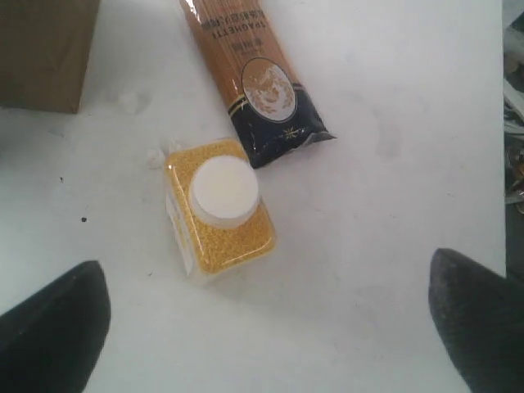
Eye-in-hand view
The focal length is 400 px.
Suppose the photo is turned upside down. Does the yellow white-capped jar seen at (219, 214) end up nearer the top than the long spaghetti packet seen at (246, 74)?
Answer:
yes
Which statement about distance from the camera is true: the long spaghetti packet seen at (246, 74) is nearer or the yellow white-capped jar seen at (219, 214) is nearer?
Answer:
the yellow white-capped jar is nearer
If you index the photo as a matrix with rows counted from the top, does the long spaghetti packet seen at (246, 74) sit in an earlier row than the yellow white-capped jar seen at (219, 214)?
Answer:
yes
